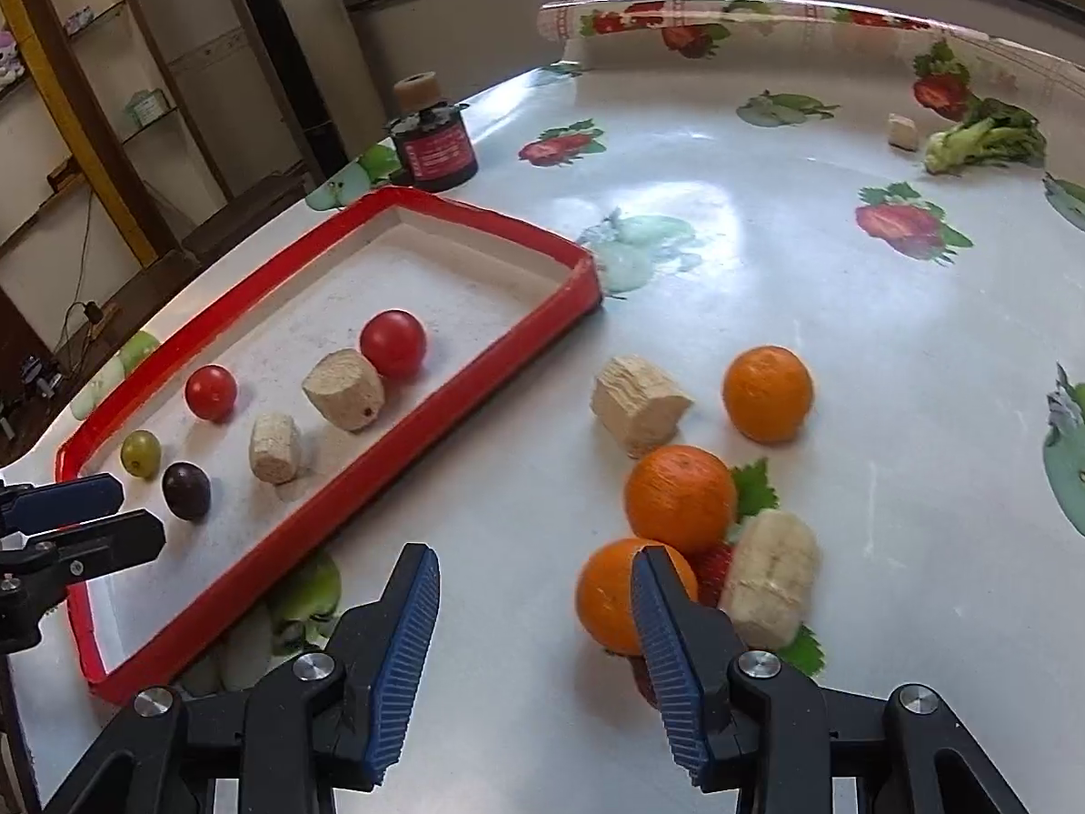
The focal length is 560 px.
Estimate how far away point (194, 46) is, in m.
1.446
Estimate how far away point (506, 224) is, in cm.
29.0
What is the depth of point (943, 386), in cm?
19.1
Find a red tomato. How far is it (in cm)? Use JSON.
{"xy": [392, 341], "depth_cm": 25.0}
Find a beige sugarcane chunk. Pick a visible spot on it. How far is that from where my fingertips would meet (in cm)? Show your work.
Where the fingertips would meet: pixel (535, 569), depth ≈ 12.9 cm
Beige sugarcane chunk: pixel (342, 386), depth ≈ 23.1 cm
Forward = object depth - fingertip depth = 23.1 - 12.9 = 10.2 cm
Right of the fingertips ≈ -8.2 cm
Down from the fingertips ≈ -4.9 cm
Distance = √(forward² + right² + down²) = √(10.2² + (-8.2)² + (-4.9)²) = 14.0 cm
